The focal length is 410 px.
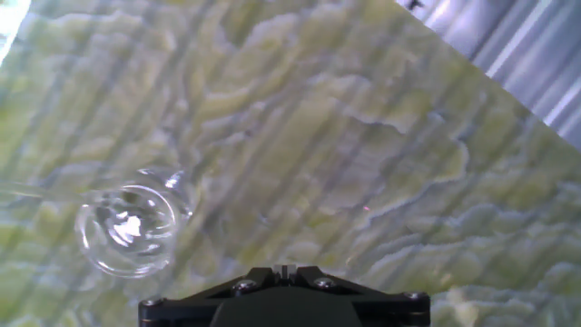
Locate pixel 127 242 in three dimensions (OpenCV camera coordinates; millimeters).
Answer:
(-176, 87, 439)

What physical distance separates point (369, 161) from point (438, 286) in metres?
0.165

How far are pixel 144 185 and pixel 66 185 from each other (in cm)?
8.1

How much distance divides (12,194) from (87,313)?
0.501 ft

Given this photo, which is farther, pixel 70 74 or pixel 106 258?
pixel 106 258

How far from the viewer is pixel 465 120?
1.358 feet

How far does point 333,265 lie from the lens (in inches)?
17.72

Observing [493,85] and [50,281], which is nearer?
[493,85]

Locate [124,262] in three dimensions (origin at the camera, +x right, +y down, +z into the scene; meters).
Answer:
(-0.182, 0.110, 0.445)

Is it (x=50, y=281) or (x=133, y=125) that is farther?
(x=50, y=281)

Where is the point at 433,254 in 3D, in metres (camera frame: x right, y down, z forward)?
(0.153, 0.103, 0.448)

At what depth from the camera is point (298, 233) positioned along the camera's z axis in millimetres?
441

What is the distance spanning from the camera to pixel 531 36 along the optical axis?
0.398 m

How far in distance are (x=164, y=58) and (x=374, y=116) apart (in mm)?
213

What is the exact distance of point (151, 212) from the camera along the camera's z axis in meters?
0.418

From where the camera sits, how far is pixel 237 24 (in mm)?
390

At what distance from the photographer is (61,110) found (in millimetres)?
406

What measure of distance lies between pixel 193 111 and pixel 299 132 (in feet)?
0.351

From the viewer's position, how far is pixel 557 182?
0.431 metres

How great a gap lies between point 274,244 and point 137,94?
20.9cm

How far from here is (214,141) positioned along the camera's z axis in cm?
41.6
